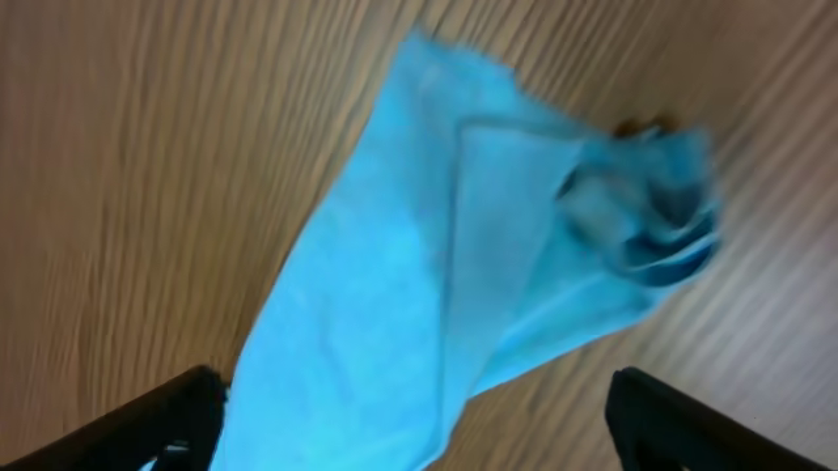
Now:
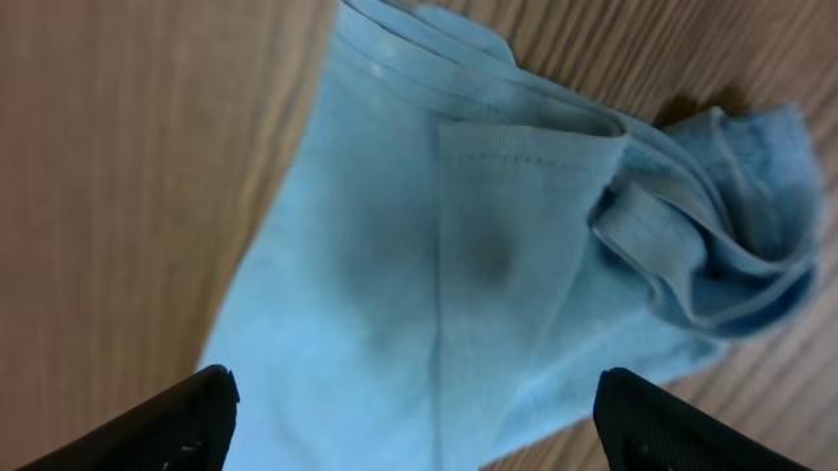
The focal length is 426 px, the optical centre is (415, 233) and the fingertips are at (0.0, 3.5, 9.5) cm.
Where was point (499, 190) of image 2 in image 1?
[499, 170]
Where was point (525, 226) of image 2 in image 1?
[514, 201]
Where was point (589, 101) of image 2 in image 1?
[566, 117]
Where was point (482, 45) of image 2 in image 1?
[492, 77]
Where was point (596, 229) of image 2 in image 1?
[562, 205]
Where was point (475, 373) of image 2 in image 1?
[471, 319]
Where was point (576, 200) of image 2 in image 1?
[547, 183]
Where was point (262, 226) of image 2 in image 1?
[327, 193]
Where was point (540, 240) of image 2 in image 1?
[522, 212]
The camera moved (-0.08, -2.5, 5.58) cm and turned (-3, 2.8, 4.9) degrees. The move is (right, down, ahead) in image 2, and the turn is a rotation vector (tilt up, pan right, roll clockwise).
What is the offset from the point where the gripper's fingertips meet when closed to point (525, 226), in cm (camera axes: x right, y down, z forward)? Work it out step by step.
Same point in image 1: (514, 201)
Lens distortion: small
Without the rotation = (514, 201) rotated by (3, -2.8, -4.9) degrees = (489, 171)
Shift in y = 171 - 226 = -55 px
Pixels from centre = 171 - 233 = -62 px
Depth = (focal length * move down - pixels from centre * move ahead) / shift = (426 * (-2.5) - (-62) * 5.58) / (-55) = (-1065 - (-345.96)) / (-55) = -719.04 / (-55) = 13.1 cm
Right of the camera = (x - centre x) * depth / focal length = (525 - 415) * 13.1 / 426 = 3.4 cm
Down from the camera = (y - centre y) * depth / focal length = (226 - 233) * 13.1 / 426 = -0.2 cm
From the fingertips = (right, down, depth) - fingertips = (3.4, -0.2, 13.1) - (0.0, 3.5, 9.5) = (3.4, -3.7, 3.6) cm
Is that point where the fingertips would close? no
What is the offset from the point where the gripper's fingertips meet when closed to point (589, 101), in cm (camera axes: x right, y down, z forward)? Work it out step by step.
Same point in image 1: (566, 117)
Lens distortion: small
Without the rotation = (566, 117) rotated by (3, -2.8, -4.9) degrees = (534, 83)
Shift in x = 534 - 589 = -55 px
Pixels from centre = 534 - 415 = 119 px
Depth = (focal length * move right - pixels from centre * move ahead) / shift = (426 * (-0.08) - 119 * 5.58) / (-55) = (-34.08 - 664.02) / (-55) = -698.1 / (-55) = 12.7 cm
Right of the camera = (x - centre x) * depth / focal length = (589 - 415) * 12.7 / 426 = 5.2 cm
Down from the camera = (y - centre y) * depth / focal length = (101 - 233) * 12.7 / 426 = -3.9 cm
From the fingertips = (right, down, depth) - fingertips = (5.2, -3.9, 12.7) - (0.0, 3.5, 9.5) = (5.2, -7.4, 3.2) cm
Is that point where the fingertips would close? no
